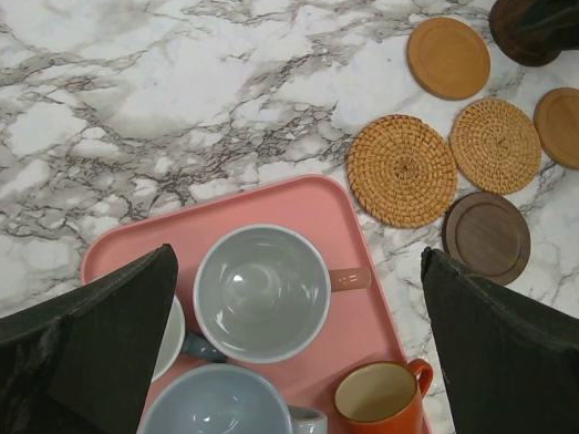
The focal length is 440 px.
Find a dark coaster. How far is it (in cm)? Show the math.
Position in the image: (486, 233)
Endpoints: (452, 209), (527, 260)
Span in the image = sqrt((527 - 452)^2 + (260 - 209)^2) = 91 px
Physical span ≈ 8.8 cm
Distance = focal length * physical span / span in the image = 440 * 8.8 / 91 = 42.5 cm
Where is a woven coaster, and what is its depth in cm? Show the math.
Position in the image: (400, 161)
Endpoints: (362, 131), (443, 213)
Span in the image = sqrt((443 - 362)^2 + (213 - 131)^2) = 115 px
Physical span ≈ 10.6 cm
Distance = focal length * physical span / span in the image = 440 * 10.6 / 115 = 40.6 cm
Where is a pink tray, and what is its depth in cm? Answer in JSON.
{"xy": [311, 205], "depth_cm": 37.7}
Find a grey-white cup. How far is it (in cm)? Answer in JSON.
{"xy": [220, 414], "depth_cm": 29.3}
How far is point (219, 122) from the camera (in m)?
0.380
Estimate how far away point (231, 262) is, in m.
0.294
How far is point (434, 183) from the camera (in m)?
0.403
